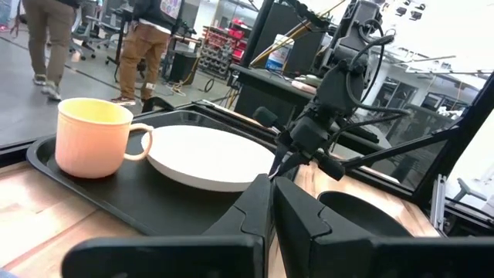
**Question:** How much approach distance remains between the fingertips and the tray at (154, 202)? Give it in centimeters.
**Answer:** 20.7

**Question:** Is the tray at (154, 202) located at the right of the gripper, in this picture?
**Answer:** no

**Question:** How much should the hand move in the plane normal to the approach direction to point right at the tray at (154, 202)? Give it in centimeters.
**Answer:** left 14.6, then down 14.8

